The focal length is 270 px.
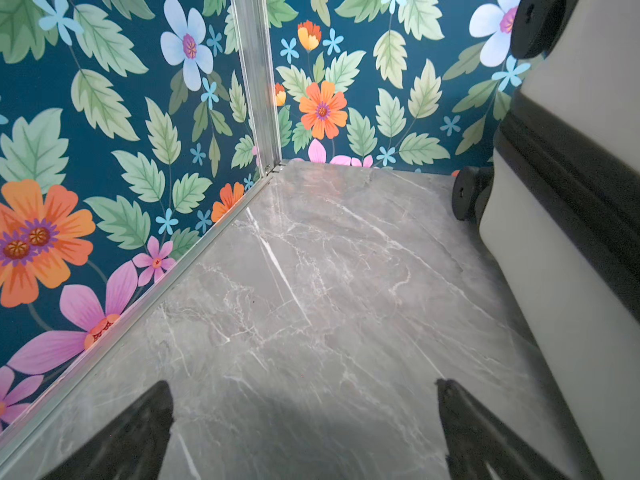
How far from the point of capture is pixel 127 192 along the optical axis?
0.932ft

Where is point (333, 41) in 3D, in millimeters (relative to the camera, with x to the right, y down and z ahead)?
(20, -287, 418)

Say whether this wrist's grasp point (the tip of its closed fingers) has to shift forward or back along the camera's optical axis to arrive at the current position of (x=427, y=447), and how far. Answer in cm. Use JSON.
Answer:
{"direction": "forward", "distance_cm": 7.2}

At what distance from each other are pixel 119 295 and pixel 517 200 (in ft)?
1.302

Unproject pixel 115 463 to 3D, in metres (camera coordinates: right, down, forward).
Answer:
(-0.050, 0.052, 0.063)

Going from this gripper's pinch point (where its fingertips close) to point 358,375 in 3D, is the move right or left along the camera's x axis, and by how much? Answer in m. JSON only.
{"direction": "right", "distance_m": 0.033}

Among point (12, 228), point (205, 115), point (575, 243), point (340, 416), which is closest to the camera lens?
point (575, 243)

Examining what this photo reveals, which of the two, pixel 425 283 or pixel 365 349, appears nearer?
pixel 365 349

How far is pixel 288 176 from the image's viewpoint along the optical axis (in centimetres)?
46.6

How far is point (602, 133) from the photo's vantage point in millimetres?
148

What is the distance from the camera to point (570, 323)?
0.532 ft

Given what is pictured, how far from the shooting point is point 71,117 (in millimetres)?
228

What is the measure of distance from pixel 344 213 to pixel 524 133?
0.204 meters

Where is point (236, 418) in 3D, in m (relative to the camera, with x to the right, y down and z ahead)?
(-0.058, 0.115, 0.180)

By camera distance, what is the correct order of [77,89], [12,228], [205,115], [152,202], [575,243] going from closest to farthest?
1. [575,243]
2. [12,228]
3. [77,89]
4. [152,202]
5. [205,115]

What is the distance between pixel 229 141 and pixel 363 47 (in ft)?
0.806

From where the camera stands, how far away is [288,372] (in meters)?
0.204

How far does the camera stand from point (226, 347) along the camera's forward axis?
0.221 m

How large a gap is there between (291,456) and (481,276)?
22.6 cm

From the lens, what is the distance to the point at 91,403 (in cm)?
19.1

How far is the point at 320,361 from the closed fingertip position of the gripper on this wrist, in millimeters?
122

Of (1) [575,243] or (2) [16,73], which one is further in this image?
(2) [16,73]

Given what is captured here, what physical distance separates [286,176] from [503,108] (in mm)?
336

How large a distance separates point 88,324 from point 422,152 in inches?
19.99

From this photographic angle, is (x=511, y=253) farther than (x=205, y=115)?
No

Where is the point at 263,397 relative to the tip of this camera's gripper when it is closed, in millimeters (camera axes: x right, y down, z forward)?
(-36, 55, 97)

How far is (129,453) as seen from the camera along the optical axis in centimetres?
6.7
